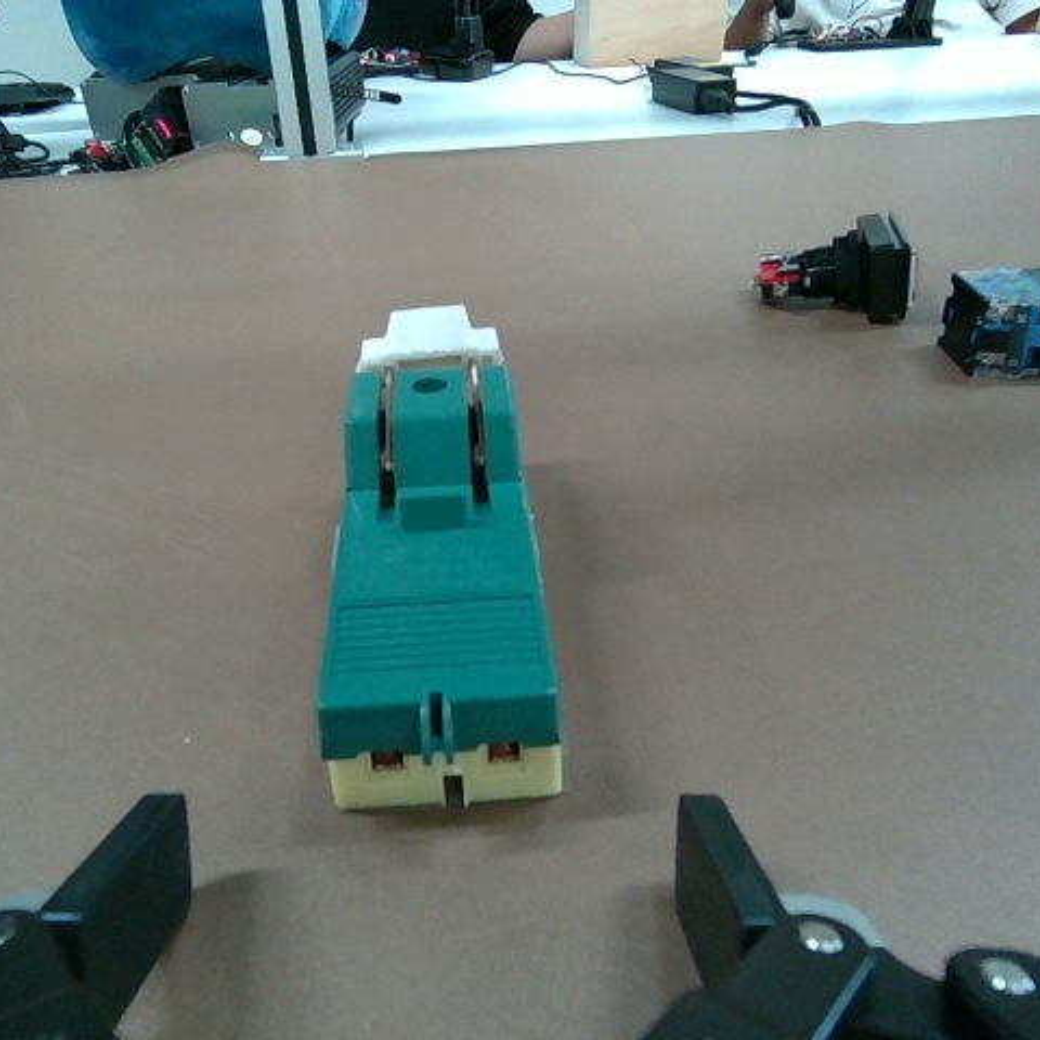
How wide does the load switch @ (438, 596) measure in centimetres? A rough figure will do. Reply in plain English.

The load switch @ (438, 596) measures 4 cm across.

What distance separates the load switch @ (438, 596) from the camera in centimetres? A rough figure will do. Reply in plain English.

Relative to the camera, the load switch @ (438, 596) sits at a depth of 17 cm.

